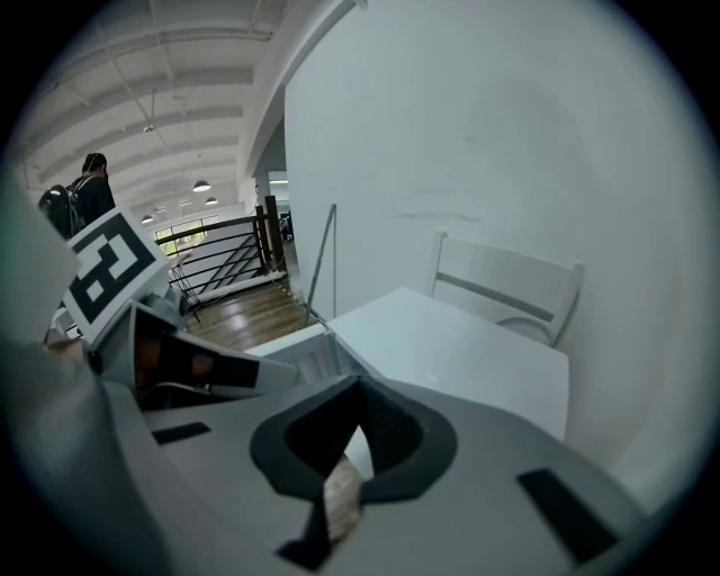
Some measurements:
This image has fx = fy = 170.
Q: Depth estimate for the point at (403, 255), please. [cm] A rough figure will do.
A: 56 cm
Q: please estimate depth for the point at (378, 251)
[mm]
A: 643 mm
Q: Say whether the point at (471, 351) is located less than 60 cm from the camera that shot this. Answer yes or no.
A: yes
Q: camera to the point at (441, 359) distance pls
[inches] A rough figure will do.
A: 10 in
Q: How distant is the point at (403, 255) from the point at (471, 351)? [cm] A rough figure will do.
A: 37 cm
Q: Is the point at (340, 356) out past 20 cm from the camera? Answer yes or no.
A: yes
